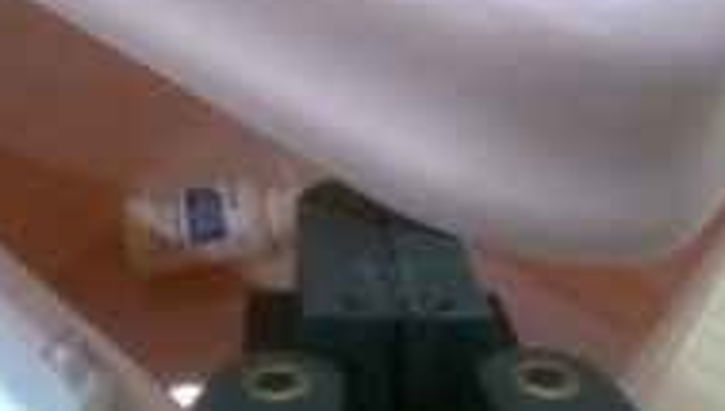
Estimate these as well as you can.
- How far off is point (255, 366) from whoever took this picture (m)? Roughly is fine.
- Estimated at 0.07 meters.
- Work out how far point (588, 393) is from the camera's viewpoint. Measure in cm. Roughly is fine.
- The depth is 7 centimeters.
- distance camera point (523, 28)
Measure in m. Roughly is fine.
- Around 0.08 meters.
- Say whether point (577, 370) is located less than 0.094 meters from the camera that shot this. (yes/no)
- yes
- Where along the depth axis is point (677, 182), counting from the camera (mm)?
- 81 millimeters from the camera.
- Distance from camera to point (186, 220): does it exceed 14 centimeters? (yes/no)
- yes
